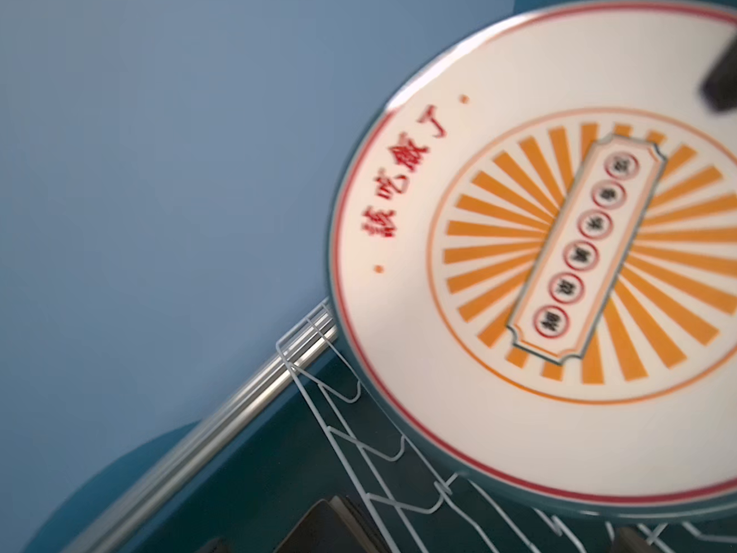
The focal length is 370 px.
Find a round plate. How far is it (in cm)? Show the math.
Position in the image: (637, 284)
Edges: (607, 0), (666, 516)
Size in the image = sqrt((666 - 607)**2 + (516 - 0)**2) = 519 px
Actual size ~ 18.8 cm
Distance from the camera = focal length * actual size / size in the image = 370 * 18.8 / 519 = 13.4 cm
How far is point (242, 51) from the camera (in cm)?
35.6
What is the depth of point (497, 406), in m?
0.129
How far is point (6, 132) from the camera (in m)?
0.293
